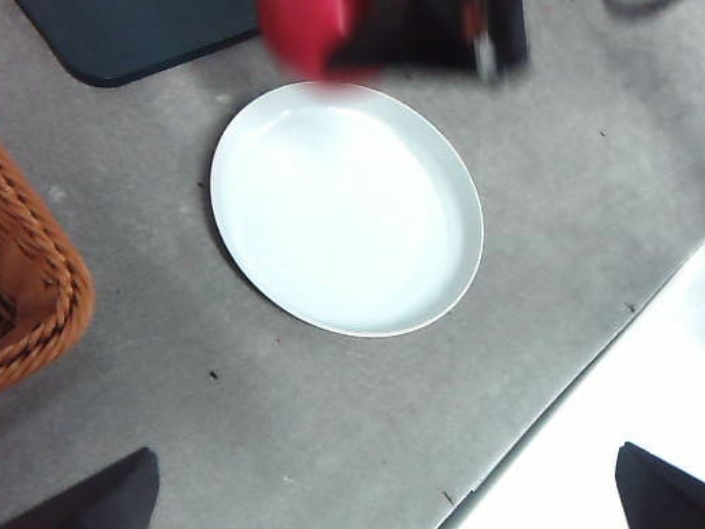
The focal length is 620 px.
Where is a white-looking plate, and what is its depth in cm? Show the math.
Location: (345, 210)
Edges: (245, 106), (449, 311)
Size in pixels = sqrt((449 - 245)^2 + (311 - 106)^2) = 289 px
Actual size: about 19.1 cm
Distance = focal length * actual size / size in pixels = 620 * 19.1 / 289 = 41.0 cm
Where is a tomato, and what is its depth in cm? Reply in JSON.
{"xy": [300, 19], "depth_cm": 28.5}
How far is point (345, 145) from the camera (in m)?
0.440
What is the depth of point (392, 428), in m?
0.385
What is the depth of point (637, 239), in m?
0.519
